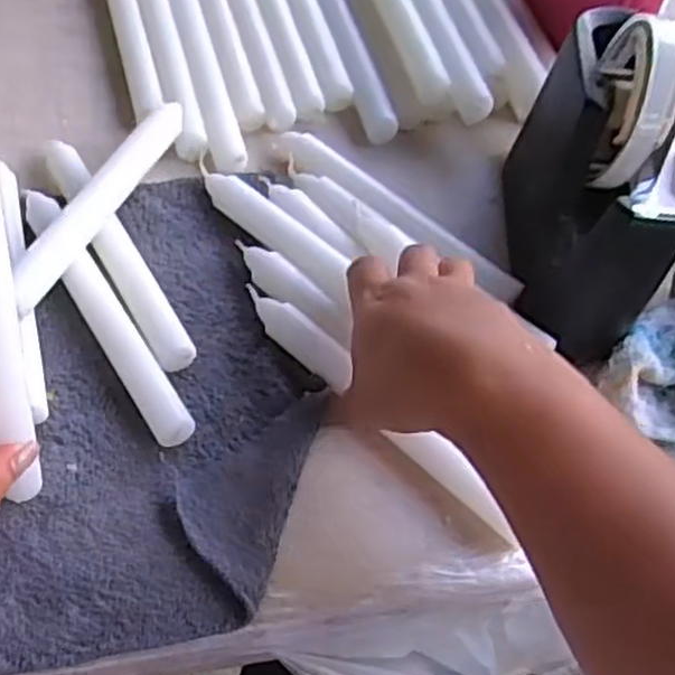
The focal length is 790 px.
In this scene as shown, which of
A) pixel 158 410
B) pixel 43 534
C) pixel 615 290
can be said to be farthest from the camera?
pixel 615 290

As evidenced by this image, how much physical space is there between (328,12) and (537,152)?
0.721 feet

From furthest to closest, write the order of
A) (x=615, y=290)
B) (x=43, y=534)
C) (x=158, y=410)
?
(x=615, y=290) > (x=158, y=410) > (x=43, y=534)

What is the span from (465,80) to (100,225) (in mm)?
274

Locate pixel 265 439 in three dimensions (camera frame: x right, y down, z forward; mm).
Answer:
(-39, 56, 428)

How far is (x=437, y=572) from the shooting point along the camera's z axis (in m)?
0.40

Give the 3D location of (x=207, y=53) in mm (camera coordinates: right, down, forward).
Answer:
(-98, -196, 613)

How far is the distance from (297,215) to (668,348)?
0.23m

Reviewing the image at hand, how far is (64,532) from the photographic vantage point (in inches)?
14.67

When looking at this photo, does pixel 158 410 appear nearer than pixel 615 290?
Yes

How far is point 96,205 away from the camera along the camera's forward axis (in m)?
0.49

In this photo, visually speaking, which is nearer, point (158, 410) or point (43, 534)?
point (43, 534)

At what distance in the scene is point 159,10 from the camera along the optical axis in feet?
2.08

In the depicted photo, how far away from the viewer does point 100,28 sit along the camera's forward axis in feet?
2.09

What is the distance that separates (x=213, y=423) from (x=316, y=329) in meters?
0.08

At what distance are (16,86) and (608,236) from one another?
16.52 inches

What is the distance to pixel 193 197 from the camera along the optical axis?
54.5 cm

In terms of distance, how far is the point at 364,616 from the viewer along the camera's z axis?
39.1cm

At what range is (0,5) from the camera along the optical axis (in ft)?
2.14

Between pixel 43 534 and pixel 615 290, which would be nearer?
pixel 43 534

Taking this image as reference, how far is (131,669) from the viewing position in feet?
1.18

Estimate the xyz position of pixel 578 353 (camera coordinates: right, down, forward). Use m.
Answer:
(0.134, 0.015, 0.496)

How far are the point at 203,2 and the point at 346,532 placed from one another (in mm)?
444
